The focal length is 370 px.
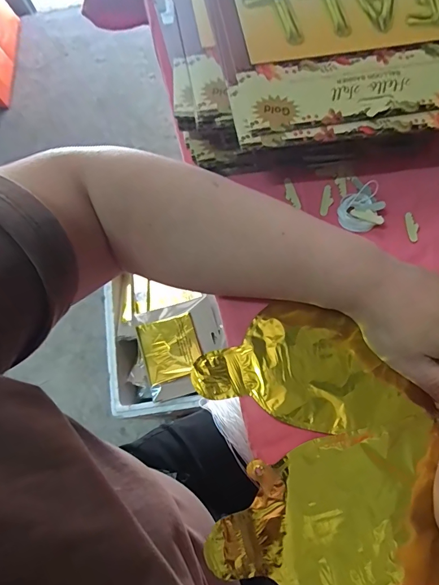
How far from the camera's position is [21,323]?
8.62 inches

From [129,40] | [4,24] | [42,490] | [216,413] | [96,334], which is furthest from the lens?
[4,24]

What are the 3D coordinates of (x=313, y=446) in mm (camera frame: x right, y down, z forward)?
(68, 113, 239)

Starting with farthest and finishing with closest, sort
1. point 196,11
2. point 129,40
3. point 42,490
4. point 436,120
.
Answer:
point 129,40, point 196,11, point 436,120, point 42,490

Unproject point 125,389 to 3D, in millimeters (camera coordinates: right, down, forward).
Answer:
(-207, 235, 836)

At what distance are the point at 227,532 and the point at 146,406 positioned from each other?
553 millimetres

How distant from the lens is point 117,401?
30.31 inches

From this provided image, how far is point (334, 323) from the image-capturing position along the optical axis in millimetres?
289

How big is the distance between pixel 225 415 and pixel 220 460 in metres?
0.065

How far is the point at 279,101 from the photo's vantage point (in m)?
0.299

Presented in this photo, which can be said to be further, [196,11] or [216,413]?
[216,413]

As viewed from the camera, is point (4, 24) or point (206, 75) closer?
point (206, 75)

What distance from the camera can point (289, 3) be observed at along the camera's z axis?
0.329 m

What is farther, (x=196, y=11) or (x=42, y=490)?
(x=196, y=11)

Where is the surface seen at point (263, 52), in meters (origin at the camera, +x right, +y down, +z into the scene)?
(0.036, -0.164, 0.310)

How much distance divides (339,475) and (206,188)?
0.721ft

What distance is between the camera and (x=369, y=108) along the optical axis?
0.290 m

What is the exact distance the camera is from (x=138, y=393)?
33.55 inches

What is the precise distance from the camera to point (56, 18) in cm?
161.8

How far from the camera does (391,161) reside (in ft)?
1.082

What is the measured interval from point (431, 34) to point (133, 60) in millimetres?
1351

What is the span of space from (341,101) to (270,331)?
0.572 feet

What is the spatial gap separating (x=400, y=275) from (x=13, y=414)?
234mm
